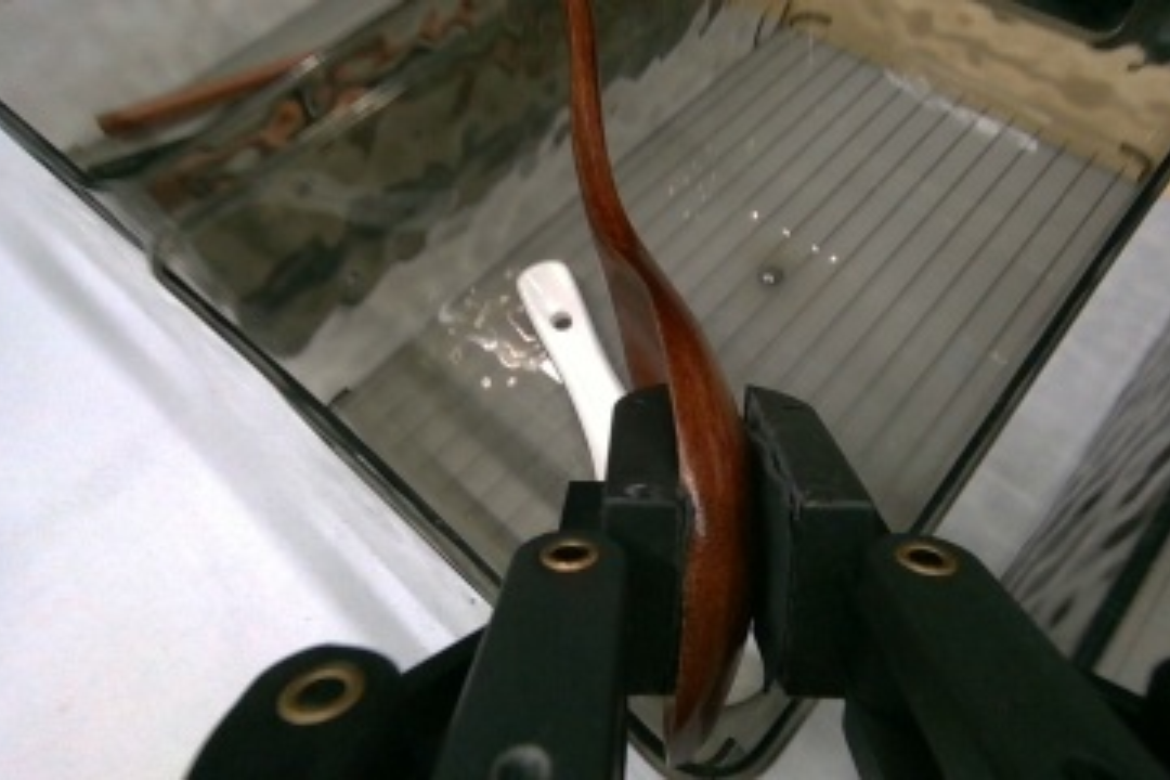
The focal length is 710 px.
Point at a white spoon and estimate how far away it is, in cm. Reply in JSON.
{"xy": [576, 349], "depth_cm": 20.9}
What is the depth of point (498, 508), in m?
0.193
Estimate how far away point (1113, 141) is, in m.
0.241
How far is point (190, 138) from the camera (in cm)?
16.6
